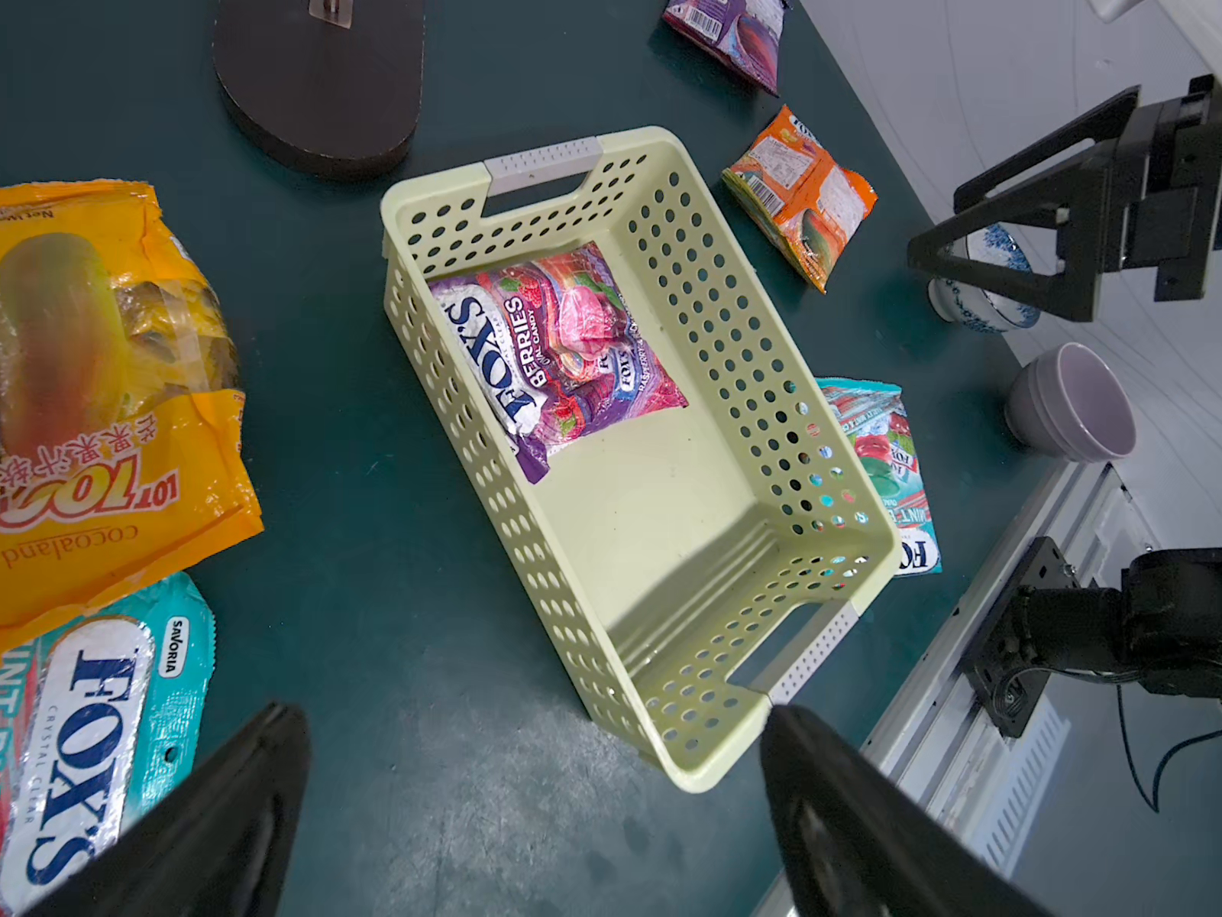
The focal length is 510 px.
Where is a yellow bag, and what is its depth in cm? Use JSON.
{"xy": [27, 403], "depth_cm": 19.5}
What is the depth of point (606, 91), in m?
0.43
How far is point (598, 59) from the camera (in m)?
0.44
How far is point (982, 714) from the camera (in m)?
0.42
